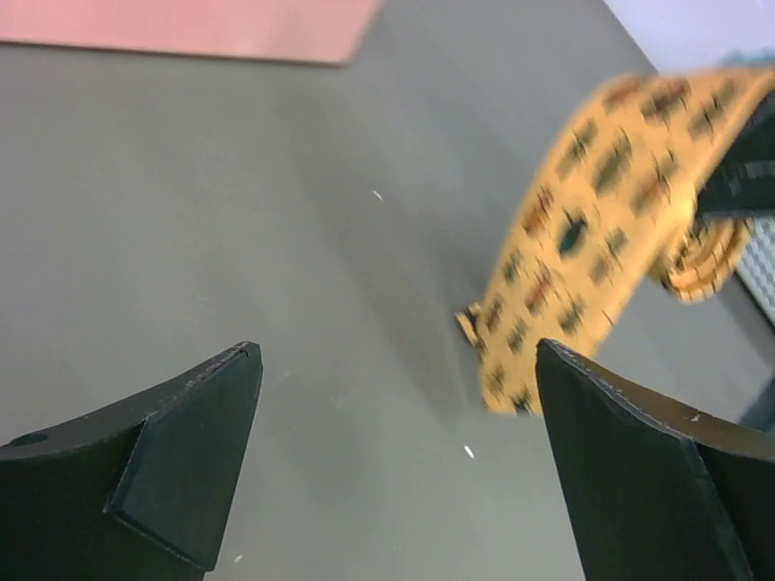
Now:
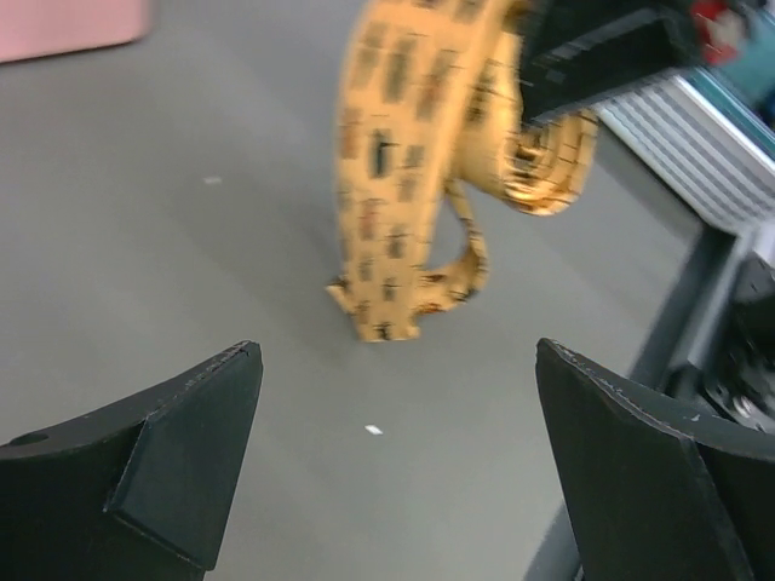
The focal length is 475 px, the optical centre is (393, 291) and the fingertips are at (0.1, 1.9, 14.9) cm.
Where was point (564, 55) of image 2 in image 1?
[751, 172]
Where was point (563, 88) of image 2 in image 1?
[735, 198]
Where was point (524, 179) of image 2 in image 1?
[679, 266]
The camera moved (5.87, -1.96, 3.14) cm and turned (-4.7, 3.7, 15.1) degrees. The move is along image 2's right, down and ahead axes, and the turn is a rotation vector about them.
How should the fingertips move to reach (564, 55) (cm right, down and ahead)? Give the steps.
In image 1: (751, 172)
Lens distortion: small
With the camera's turn undone = (751, 172) rotated by (4.7, -3.7, -15.1) degrees = (669, 51)
Disparity in x = 669 - 564 = 105 px
Pixels from centre = 669 - 393 = 276 px
Depth = (focal length × move right - pixels from centre × move ahead) / disparity = (475 × 5.87 - 276 × 3.14) / 105 = (2788.25 - 866.64) / 105 = 1921.61 / 105 = 18.3 cm
Right of the camera ≈ 6.7 cm
Down from the camera ≈ -9.2 cm
From the fingertips = (right, down, depth) - fingertips = (6.7, -9.2, 18.3) - (0.1, 1.9, 14.9) = (6.6, -11.1, 3.4) cm
Between the fingers? no
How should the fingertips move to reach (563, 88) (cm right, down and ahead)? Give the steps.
In image 1: (735, 198)
Lens distortion: small
With the camera's turn undone = (735, 198) rotated by (4.7, -3.7, -15.1) degrees = (659, 80)
Disparity in x = 659 - 563 = 96 px
Pixels from centre = 659 - 393 = 266 px
Depth = (focal length × move right - pixels from centre × move ahead) / disparity = (475 × 5.87 - 266 × 3.14) / 96 = (2788.25 - 835.24) / 96 = 1953.01 / 96 = 20.3 cm
Right of the camera = (x - centre x) × depth / focal length = (563 - 393) × 20.3 / 475 = 7.3 cm
Down from the camera = (y - centre y) × depth / focal length = (88 - 291) × 20.3 / 475 = -8.7 cm
From the fingertips = (right, down, depth) - fingertips = (7.3, -8.7, 20.3) - (0.1, 1.9, 14.9) = (7.2, -10.6, 5.4) cm
Between the fingers? no
